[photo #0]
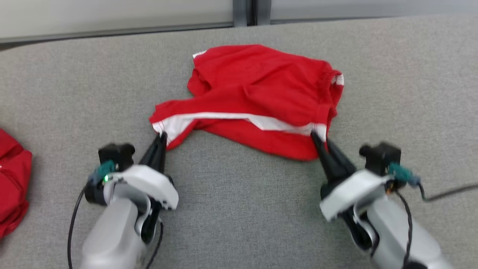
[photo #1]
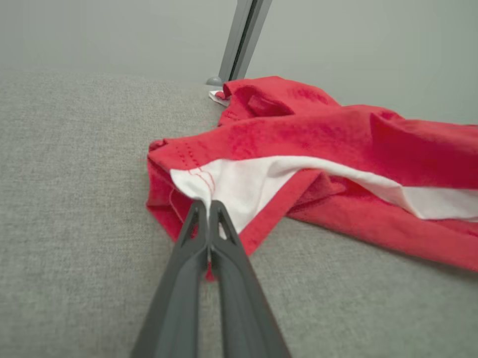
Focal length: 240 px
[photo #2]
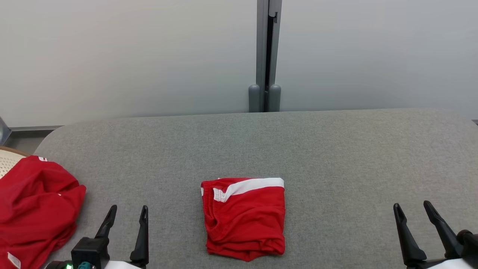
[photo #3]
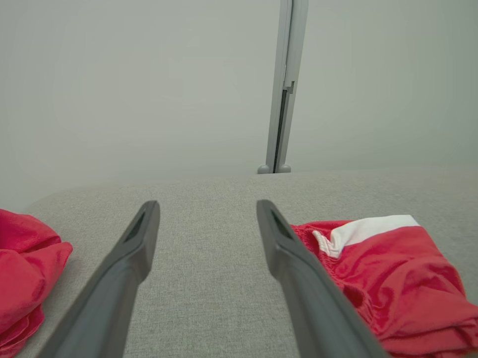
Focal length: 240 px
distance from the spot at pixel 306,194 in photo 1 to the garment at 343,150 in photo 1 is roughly 4.3 cm
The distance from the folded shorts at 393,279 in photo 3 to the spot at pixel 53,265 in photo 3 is 31.4 cm.
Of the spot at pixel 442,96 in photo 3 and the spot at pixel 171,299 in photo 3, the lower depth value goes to the spot at pixel 171,299 in photo 3.
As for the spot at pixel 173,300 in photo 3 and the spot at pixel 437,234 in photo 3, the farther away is the spot at pixel 437,234 in photo 3.
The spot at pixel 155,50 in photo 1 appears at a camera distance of 51.4 cm.
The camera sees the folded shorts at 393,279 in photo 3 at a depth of 21.2 cm.
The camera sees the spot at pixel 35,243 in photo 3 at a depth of 24.4 cm.
